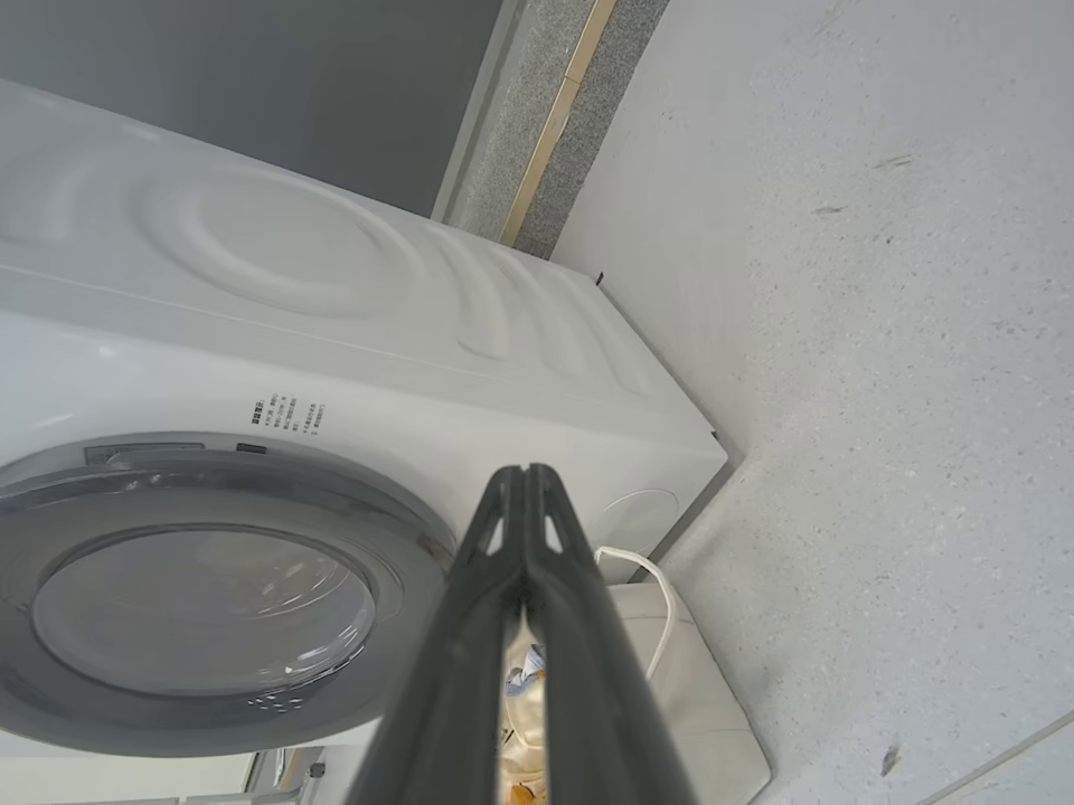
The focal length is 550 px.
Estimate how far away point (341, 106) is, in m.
1.03
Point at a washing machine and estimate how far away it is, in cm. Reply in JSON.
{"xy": [192, 376], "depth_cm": 37.8}
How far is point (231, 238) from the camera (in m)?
0.46
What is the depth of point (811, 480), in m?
0.52
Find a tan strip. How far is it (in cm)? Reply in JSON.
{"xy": [590, 37], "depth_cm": 89.0}
